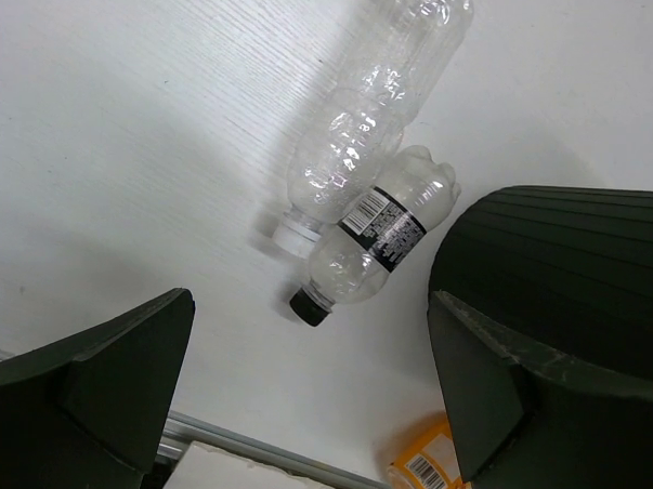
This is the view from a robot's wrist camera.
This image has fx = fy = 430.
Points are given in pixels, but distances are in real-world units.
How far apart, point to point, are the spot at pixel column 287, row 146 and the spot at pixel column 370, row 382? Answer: 22.8cm
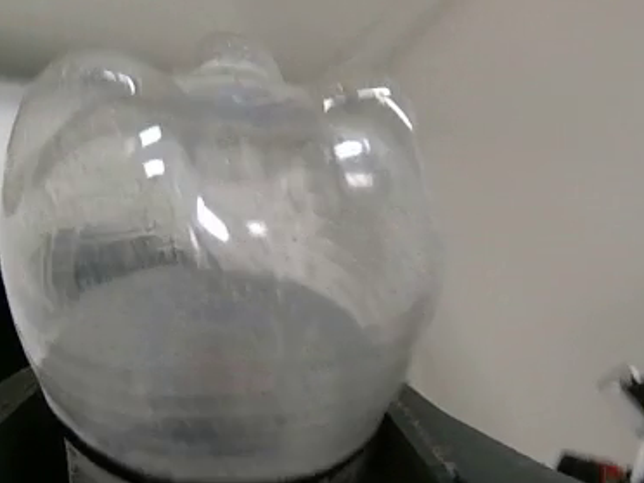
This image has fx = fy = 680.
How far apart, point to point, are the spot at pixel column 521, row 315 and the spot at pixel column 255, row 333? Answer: 81.4cm
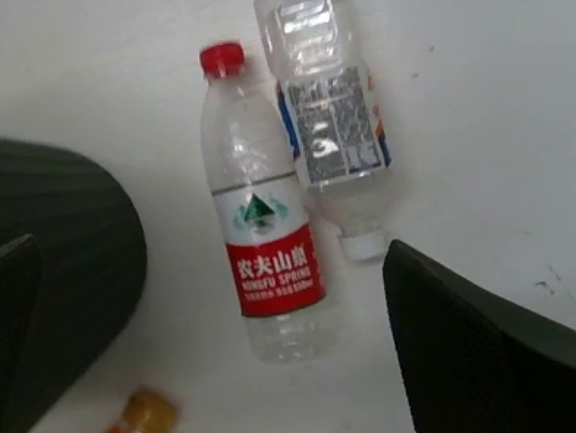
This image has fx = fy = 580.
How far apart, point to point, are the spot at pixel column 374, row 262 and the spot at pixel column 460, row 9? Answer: 19.2cm
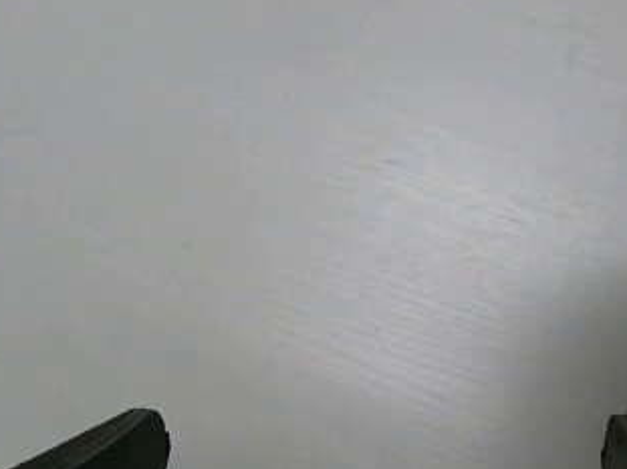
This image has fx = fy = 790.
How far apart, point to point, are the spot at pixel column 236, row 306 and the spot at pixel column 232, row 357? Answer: 2.5cm
